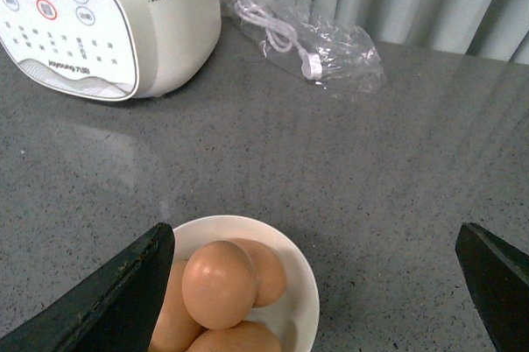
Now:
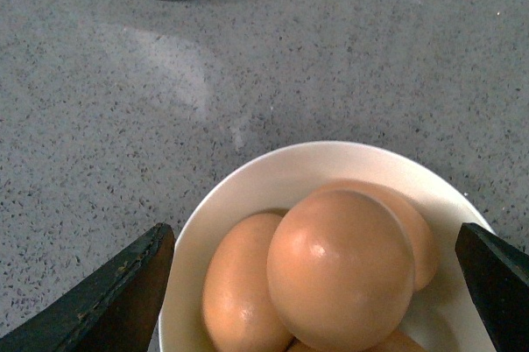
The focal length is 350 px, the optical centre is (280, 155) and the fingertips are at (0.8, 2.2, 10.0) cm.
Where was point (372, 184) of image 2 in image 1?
[250, 240]
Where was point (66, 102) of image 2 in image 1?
[30, 186]
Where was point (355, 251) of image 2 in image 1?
[224, 270]
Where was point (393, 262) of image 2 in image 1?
[243, 275]
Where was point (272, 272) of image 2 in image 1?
[184, 286]
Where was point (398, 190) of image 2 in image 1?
[263, 243]
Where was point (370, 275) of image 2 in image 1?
[231, 282]
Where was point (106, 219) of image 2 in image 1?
[65, 274]
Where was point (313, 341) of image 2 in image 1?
[206, 323]
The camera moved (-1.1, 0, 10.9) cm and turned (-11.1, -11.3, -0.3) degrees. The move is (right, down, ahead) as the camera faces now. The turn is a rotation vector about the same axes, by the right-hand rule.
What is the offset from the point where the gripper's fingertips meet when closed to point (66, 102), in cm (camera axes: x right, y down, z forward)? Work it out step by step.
In image 1: (30, 186)
Lens distortion: small
With the camera's turn undone = (30, 186) rotated by (11.1, 11.3, 0.3) degrees = (122, 117)
Disparity in x = 122 - 66 = 56 px
Pixels from centre = 122 - 280 = -158 px
Depth = (focal length * move right - pixels from centre * move ahead) / disparity = (350 * (-1.1) - (-158) * 10.9) / 56 = (-385 - (-1722.2)) / 56 = 1337.2 / 56 = 23.9 cm
Right of the camera ≈ -14.8 cm
Down from the camera ≈ -3.6 cm
Offset = (right, down, depth) - fingertips = (-14.8, -3.6, 23.9) - (0.8, 2.2, 10.0) = (-15.6, -5.8, 13.9) cm
Is that point where the fingertips would close? no
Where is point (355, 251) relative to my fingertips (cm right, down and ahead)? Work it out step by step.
In image 1: (224, 270)
Lens distortion: small
With the camera's turn undone = (224, 270) rotated by (11.1, 11.3, 0.3) degrees = (294, 197)
Disparity in x = 294 - 355 = -61 px
Pixels from centre = 294 - 280 = 14 px
Depth = (focal length * move right - pixels from centre * move ahead) / disparity = (350 * (-1.1) - 14 * 10.9) / (-61) = (-385 - 152.6) / (-61) = -537.6 / (-61) = 8.8 cm
Right of the camera = (x - centre x) * depth / focal length = (355 - 280) * 8.8 / 350 = 1.9 cm
Down from the camera = (y - centre y) * depth / focal length = (251 - 155) * 8.8 / 350 = 2.4 cm
Offset = (right, down, depth) - fingertips = (1.9, 2.4, 8.8) - (0.8, 2.2, 10.0) = (1.1, 0.2, -1.2) cm
Is that point where the fingertips would close? yes
